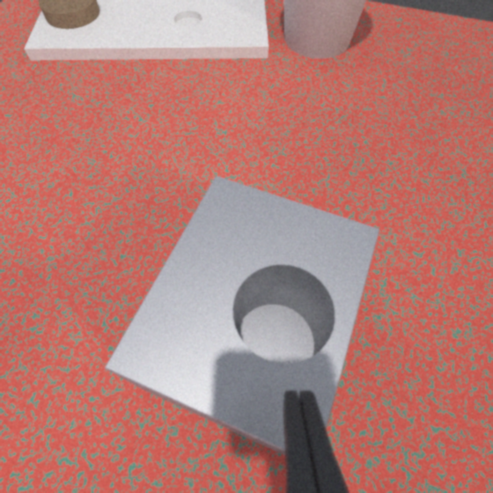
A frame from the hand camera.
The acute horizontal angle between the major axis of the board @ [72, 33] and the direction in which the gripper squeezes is 1°.
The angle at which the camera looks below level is 61°.
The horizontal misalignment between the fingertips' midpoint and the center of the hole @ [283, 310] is 1.3 inches.
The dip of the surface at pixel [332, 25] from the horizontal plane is 83°.
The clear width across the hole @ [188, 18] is 1.0 inches.
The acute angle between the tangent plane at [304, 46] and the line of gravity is 7°.
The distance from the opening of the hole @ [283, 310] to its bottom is 1.9 inches.
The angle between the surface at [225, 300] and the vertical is 90°.
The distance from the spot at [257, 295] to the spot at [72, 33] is 11.1 inches.
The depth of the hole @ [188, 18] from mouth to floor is 0.2 inches.
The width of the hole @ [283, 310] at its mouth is 1.5 inches.
